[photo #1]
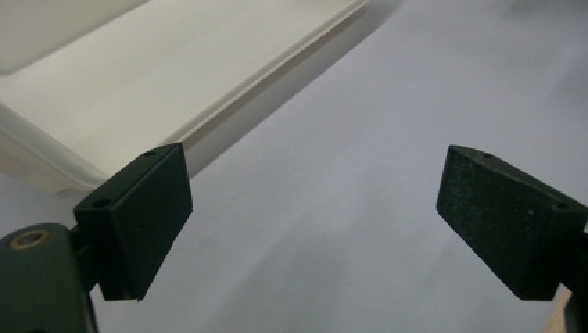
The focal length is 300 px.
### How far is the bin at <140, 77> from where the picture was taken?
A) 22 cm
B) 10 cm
A)

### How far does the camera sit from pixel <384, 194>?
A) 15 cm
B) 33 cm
A)

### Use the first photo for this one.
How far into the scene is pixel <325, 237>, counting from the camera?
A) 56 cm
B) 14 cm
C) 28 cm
B)

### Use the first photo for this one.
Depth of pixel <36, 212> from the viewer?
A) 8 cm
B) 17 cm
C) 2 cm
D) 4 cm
B)

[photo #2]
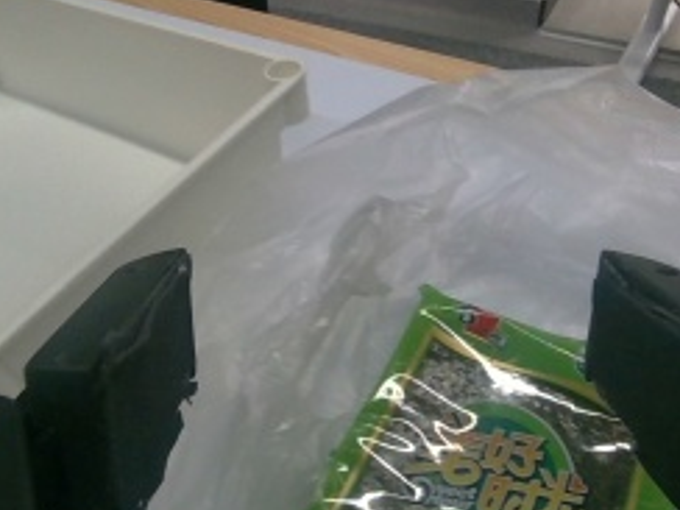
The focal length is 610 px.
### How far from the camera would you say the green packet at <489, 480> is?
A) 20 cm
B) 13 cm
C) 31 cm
A)

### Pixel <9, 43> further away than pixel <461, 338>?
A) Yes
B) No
A)

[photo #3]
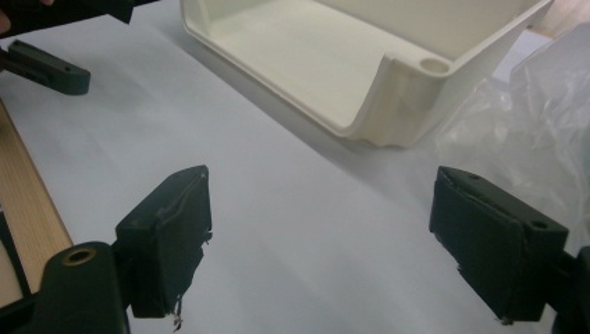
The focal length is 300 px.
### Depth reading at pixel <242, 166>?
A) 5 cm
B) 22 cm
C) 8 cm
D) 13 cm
B)

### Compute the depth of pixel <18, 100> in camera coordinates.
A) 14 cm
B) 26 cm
B)

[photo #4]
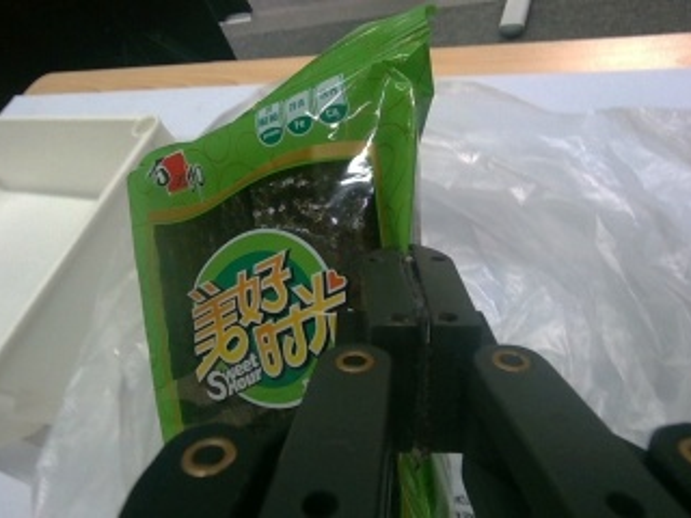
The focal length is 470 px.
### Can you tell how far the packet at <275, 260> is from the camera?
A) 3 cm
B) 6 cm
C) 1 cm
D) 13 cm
D)

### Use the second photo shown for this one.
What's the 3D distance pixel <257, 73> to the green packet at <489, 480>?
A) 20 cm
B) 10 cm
A)

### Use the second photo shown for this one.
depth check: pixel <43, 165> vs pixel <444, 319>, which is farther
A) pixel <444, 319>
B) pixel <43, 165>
B)

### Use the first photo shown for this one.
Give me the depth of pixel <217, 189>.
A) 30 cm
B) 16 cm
B)

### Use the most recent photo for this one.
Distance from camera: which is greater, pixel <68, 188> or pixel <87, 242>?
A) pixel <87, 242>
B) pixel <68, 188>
B)

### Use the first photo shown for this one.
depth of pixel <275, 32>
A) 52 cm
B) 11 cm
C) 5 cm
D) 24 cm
D)

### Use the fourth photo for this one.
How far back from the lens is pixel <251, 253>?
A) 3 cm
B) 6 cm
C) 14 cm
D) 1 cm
C)

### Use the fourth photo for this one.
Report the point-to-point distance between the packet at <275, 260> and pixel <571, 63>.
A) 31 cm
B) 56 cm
A)

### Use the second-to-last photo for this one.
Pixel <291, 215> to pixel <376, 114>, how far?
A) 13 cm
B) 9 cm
B)

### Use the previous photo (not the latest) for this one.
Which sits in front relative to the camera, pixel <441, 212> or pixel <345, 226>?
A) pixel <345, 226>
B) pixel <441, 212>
B)

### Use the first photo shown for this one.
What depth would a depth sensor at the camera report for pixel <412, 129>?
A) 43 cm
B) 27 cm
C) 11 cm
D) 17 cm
D)

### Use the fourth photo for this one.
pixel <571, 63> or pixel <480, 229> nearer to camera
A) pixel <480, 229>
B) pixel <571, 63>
A)

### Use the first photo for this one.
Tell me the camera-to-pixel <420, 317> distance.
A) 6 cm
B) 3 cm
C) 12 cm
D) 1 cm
C)

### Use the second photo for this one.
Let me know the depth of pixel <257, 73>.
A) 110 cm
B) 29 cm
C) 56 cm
B)

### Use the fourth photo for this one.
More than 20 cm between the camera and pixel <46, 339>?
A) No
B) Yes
B)

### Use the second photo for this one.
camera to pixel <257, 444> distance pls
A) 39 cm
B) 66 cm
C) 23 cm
C)

